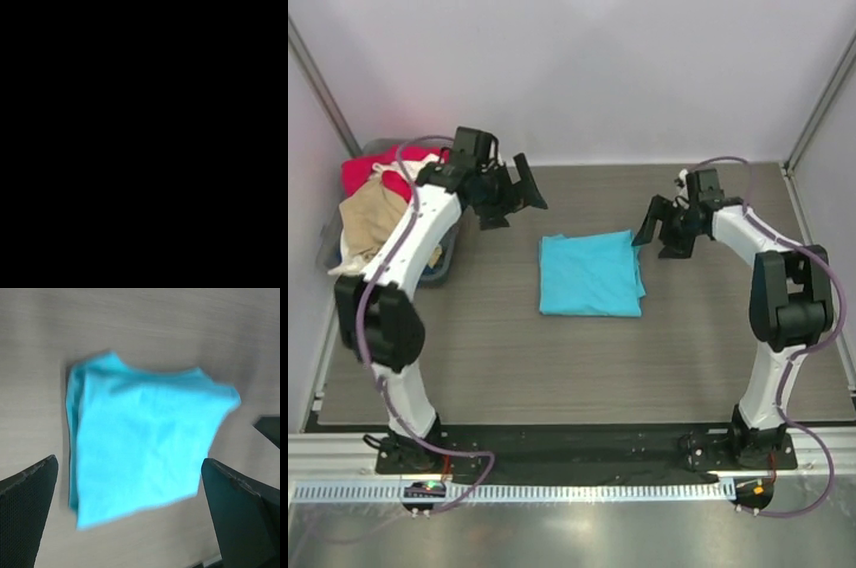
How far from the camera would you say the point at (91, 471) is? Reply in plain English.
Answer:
29.9 centimeters.
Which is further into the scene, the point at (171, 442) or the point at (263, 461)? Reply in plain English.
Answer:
The point at (263, 461) is the more distant one.
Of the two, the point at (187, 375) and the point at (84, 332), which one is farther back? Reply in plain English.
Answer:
The point at (187, 375), it's more distant.
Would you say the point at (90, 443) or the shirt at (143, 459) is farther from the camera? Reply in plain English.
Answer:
The more distant is the shirt at (143, 459).
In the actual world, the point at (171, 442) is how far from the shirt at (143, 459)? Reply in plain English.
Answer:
It's about 5.1 centimeters.
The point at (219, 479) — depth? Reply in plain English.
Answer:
Roughly 11.8 centimeters.
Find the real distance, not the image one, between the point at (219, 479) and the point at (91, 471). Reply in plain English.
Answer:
Just about 20.9 centimeters.
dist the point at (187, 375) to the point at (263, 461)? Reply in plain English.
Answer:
roughly 34.3 centimeters
